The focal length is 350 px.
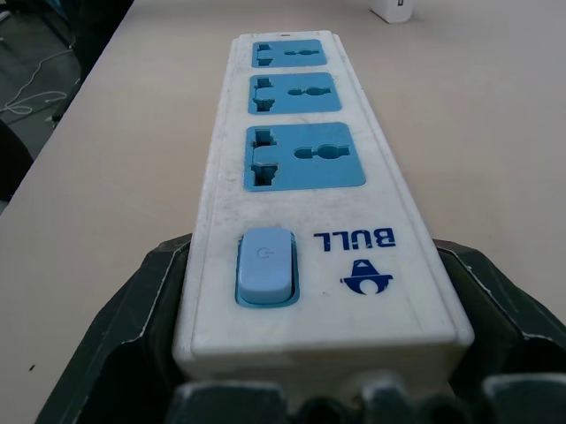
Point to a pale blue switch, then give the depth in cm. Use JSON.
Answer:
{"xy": [264, 266], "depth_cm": 6.8}

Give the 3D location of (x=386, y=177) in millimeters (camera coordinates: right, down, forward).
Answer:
(28, -9, 92)

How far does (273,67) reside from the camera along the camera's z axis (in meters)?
0.145

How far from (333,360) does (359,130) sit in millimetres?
72

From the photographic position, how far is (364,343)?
0.202 feet

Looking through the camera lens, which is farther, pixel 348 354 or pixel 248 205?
pixel 248 205

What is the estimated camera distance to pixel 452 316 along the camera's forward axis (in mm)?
64

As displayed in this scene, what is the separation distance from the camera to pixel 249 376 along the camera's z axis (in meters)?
0.063

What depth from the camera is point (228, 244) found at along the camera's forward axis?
0.076 meters

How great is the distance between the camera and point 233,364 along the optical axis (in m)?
0.061

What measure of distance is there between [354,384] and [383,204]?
40mm

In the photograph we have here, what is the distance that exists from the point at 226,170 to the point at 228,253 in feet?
0.102

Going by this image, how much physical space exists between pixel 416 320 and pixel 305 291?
0.068ft

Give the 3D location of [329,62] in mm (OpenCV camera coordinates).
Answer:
(22, -64, 149)

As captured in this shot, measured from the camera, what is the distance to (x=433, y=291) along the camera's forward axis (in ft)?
0.220

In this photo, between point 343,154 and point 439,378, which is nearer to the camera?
point 439,378

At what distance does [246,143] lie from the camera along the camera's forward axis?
0.106 meters
